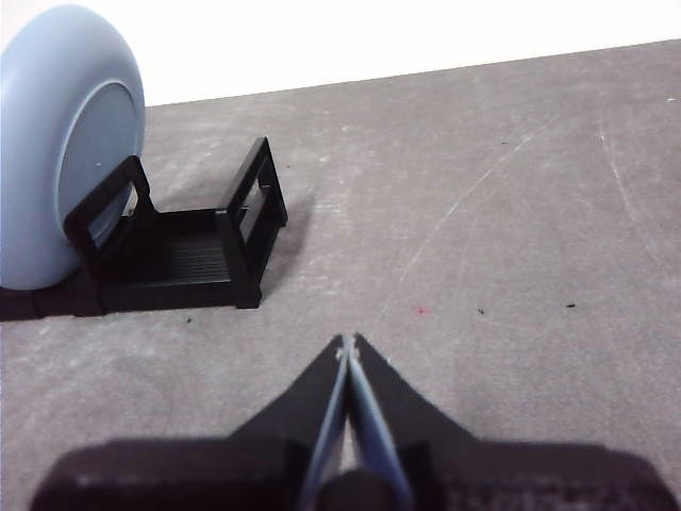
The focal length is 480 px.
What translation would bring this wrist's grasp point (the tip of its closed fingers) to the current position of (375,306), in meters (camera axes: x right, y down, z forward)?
(0.017, 0.009, 0.184)

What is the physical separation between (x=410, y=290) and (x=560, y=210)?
0.145m

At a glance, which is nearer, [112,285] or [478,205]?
[112,285]

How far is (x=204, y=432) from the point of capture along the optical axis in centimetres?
25.7

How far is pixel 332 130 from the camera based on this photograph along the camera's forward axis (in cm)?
58.8

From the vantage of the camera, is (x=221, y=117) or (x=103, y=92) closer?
(x=103, y=92)

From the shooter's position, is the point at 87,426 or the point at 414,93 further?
the point at 414,93

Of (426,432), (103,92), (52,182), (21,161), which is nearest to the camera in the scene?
(426,432)

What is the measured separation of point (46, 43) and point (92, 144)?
74mm

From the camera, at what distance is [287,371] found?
0.284m

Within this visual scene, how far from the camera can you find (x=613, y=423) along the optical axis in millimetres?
227

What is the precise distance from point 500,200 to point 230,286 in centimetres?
22.9

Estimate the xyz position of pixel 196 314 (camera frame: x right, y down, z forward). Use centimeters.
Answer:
(-10.8, 4.3, 34.0)

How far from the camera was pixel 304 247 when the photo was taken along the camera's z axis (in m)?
0.389

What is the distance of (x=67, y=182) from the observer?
1.004 feet

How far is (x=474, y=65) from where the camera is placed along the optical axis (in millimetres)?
717

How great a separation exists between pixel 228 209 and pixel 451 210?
19.1 cm

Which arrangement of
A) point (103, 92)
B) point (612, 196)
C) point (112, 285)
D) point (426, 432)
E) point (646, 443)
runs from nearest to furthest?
point (426, 432), point (646, 443), point (103, 92), point (112, 285), point (612, 196)

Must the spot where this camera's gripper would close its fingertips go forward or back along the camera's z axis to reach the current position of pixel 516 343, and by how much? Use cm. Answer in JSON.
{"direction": "forward", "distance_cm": 14.1}

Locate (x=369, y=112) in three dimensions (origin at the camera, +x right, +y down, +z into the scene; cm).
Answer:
(2.7, -18.4, 62.1)

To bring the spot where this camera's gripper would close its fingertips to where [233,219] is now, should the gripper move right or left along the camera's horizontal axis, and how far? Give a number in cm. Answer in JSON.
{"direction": "left", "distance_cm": 7.3}

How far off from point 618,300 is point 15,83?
1.179 ft

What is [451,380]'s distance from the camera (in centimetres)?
26.1

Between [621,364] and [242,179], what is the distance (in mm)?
252

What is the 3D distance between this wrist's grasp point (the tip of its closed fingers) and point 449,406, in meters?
0.136

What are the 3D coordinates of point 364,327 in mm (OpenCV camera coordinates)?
(10, 47, 304)

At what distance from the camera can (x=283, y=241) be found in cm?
40.2
